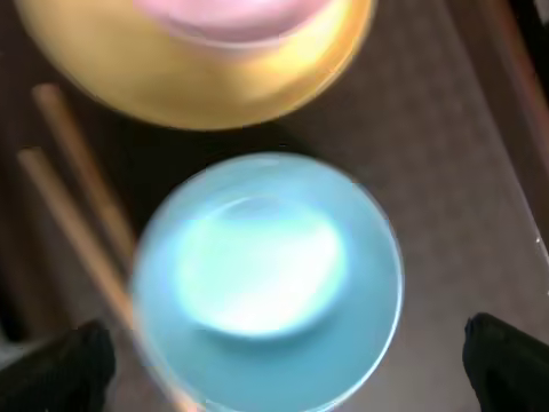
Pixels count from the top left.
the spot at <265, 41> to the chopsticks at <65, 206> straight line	0.142 m
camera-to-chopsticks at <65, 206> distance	0.199 m
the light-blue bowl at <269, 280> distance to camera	0.208 m
